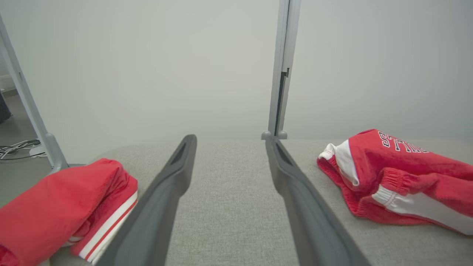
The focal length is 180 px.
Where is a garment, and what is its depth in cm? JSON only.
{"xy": [406, 186], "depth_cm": 19.0}
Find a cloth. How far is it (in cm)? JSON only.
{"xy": [69, 212], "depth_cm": 19.2}
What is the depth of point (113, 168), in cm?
23.6
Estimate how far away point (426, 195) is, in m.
0.201
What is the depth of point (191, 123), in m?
0.748
